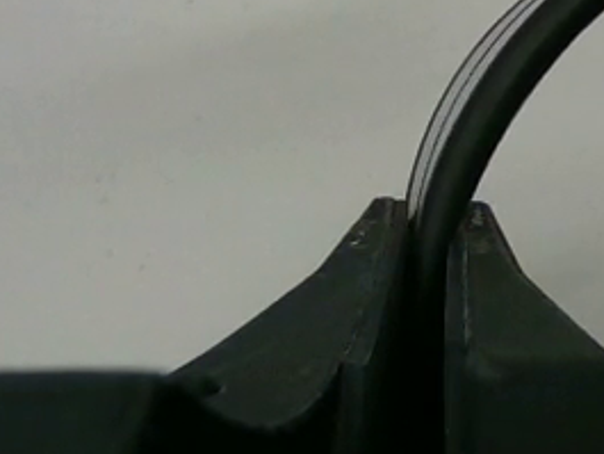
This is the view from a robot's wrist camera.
What's the 3D distance point [69, 288] to point [235, 254]?
A. 0.157 metres B. 0.316 metres C. 0.077 metres
C

What's the difference between how far point [235, 254] is and how far point [315, 395] is from the camera?
A. 0.377 metres B. 1.361 metres C. 0.199 metres D. 0.716 metres
A

What depth does the camera see point [336, 83] at?
A. 0.141 metres B. 0.936 metres C. 0.265 metres D. 0.498 metres
D

I'd like to know the distance between point [336, 83] and point [279, 23].
A. 0.278 metres B. 0.027 metres C. 0.127 metres D. 0.058 metres
D

